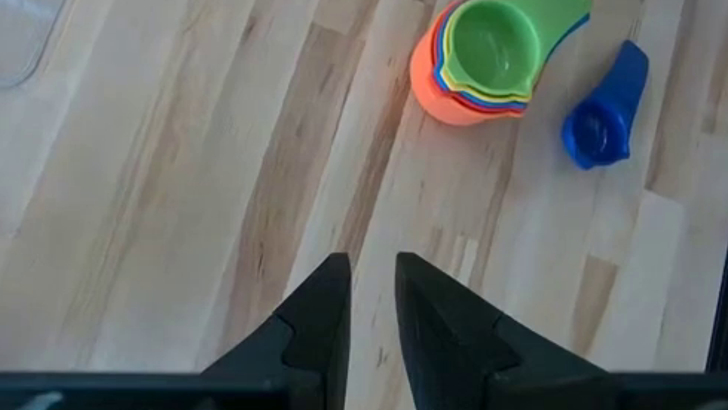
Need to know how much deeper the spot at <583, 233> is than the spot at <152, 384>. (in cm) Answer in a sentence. Along the optical axis, the spot at <583, 233> is offset behind the spot at <152, 384> by 36.9 cm.
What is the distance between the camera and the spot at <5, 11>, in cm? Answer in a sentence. The range from the camera to the spot at <5, 11> is 30.1 cm.
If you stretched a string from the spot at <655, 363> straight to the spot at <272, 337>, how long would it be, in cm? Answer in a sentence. The distance of the spot at <655, 363> from the spot at <272, 337> is about 44.3 cm.
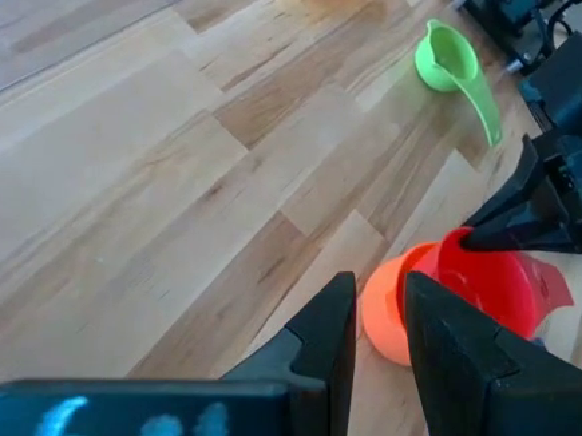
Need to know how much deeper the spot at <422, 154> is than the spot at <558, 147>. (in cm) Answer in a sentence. Along the optical axis, the spot at <422, 154> is offset behind the spot at <558, 147> by 16.7 cm.
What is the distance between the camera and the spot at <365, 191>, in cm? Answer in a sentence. The range from the camera to the spot at <365, 191> is 35.8 cm.
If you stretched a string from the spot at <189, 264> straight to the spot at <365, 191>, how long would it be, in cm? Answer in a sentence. The distance of the spot at <189, 264> from the spot at <365, 191> is about 15.6 cm.
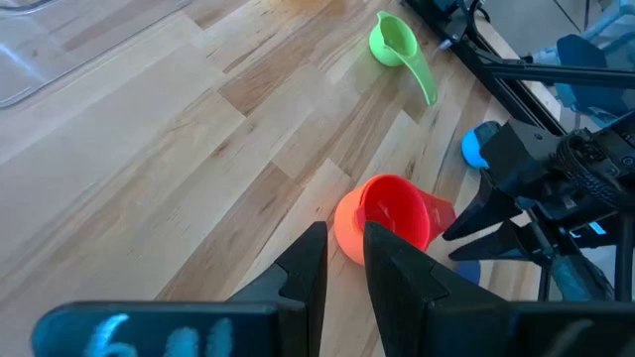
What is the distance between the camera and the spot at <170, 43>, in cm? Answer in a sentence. The range from the camera to the spot at <170, 43> is 30.0 cm.
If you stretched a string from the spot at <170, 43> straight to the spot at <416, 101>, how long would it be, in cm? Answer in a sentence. The distance of the spot at <170, 43> from the spot at <416, 101> is about 31.7 cm.
